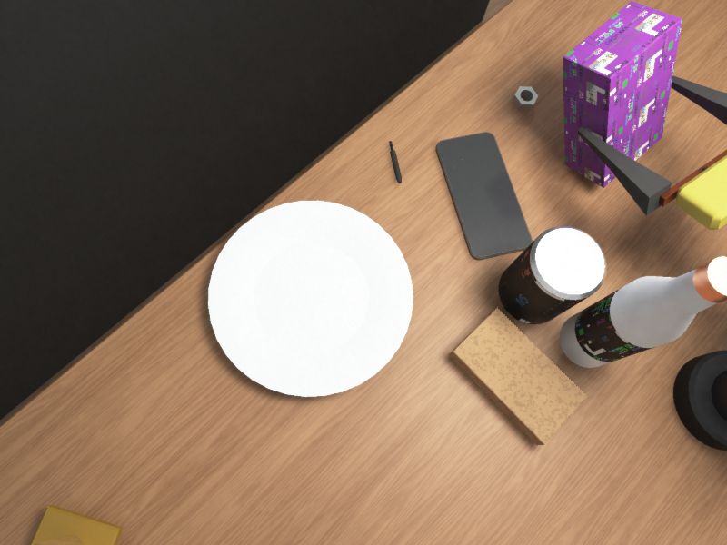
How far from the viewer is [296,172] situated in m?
1.596

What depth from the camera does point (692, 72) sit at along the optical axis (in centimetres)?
75.7

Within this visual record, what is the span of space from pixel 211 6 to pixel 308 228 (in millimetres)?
466

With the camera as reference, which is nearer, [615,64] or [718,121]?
[615,64]

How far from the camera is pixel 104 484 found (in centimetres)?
55.2

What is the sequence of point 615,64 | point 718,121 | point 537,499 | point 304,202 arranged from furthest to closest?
1. point 718,121
2. point 304,202
3. point 537,499
4. point 615,64

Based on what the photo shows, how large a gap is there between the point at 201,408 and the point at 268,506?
0.117 meters

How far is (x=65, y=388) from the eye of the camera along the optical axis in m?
0.577

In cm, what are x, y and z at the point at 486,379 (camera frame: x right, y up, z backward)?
(12.6, -10.9, -58.8)

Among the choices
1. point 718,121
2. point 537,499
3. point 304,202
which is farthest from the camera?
point 718,121

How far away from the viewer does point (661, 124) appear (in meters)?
0.651

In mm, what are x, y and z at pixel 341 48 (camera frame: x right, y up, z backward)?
(-49, 497, -1278)

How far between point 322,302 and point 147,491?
25.1 cm

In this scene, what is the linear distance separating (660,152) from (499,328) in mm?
326

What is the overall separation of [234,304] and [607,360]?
1.262 feet

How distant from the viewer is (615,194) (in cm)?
69.1

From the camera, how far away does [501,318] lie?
609 mm

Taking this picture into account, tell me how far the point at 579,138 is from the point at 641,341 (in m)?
0.246

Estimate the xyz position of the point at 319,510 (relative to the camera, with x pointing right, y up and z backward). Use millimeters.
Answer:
(-43, -230, -559)

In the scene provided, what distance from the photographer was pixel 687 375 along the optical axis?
602 mm

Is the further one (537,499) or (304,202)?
(304,202)

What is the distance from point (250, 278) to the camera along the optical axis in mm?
619

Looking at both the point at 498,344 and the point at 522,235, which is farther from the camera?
the point at 522,235
